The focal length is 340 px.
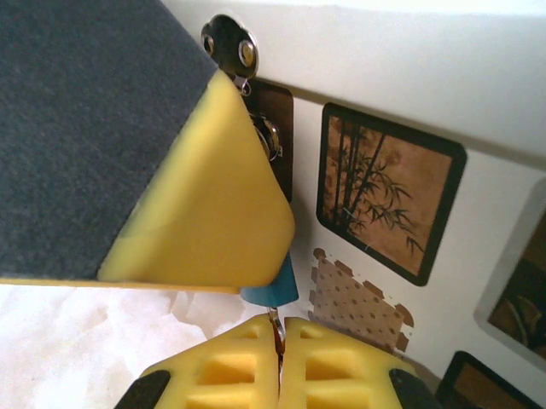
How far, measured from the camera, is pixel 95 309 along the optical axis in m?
0.175

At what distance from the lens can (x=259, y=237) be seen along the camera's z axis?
0.062 meters

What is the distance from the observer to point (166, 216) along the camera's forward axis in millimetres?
45

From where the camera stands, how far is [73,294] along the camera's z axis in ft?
0.604

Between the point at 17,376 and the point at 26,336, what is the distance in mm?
20

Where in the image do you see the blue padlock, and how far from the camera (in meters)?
[271,292], 0.073 meters

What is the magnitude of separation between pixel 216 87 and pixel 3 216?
0.032 m

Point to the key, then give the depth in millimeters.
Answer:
(277, 329), 82 millimeters

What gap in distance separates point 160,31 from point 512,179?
49 millimetres

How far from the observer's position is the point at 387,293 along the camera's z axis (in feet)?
0.216

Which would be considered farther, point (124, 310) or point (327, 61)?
point (124, 310)

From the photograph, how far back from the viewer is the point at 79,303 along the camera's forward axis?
179 millimetres

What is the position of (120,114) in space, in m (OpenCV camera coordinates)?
(-0.020, -0.012, 0.044)

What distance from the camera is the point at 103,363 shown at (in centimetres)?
15.5

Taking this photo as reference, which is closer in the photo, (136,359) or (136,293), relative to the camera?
(136,359)

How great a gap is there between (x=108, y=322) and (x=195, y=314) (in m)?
0.046

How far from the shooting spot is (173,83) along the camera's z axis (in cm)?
4.8

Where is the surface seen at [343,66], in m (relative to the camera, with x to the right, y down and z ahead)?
(0.010, -0.020, 0.048)

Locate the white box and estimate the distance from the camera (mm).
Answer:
[478,77], 35 mm

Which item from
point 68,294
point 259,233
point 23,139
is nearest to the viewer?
point 23,139
